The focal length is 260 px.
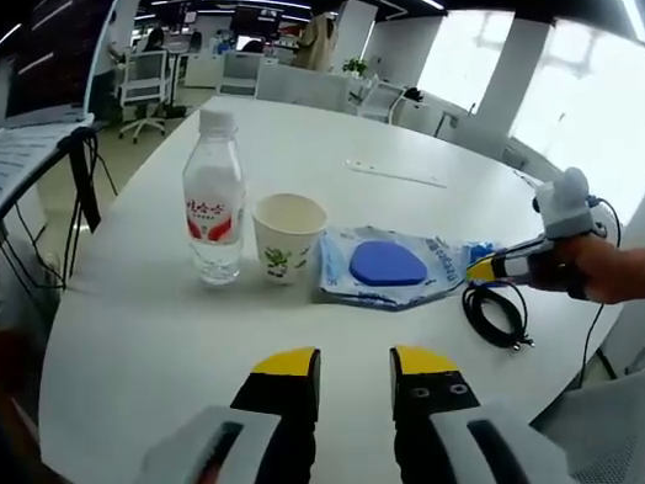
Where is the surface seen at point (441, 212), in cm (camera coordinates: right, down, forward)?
(25.5, -6.4, 51.7)

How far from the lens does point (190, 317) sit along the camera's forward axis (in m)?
0.228

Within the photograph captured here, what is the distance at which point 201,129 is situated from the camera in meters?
0.170

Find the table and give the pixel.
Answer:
(139,350)

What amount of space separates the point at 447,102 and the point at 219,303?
4035mm

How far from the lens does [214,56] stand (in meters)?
3.917

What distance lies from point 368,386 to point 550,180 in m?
2.837

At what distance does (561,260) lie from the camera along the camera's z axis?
0.199 m

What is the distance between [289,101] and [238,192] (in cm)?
108.6

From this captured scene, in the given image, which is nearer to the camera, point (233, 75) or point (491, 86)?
point (233, 75)

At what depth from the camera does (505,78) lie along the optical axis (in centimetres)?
209.8

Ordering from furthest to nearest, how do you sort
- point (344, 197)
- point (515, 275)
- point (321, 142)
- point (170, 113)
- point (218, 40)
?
point (218, 40)
point (170, 113)
point (321, 142)
point (344, 197)
point (515, 275)

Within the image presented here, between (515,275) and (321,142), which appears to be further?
(321,142)

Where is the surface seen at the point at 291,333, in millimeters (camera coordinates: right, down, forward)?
(-32, 89, 243)

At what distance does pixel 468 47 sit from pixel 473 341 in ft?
14.210

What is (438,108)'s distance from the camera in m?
3.141

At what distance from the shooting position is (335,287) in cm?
28.3

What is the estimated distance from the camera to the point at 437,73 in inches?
131.26
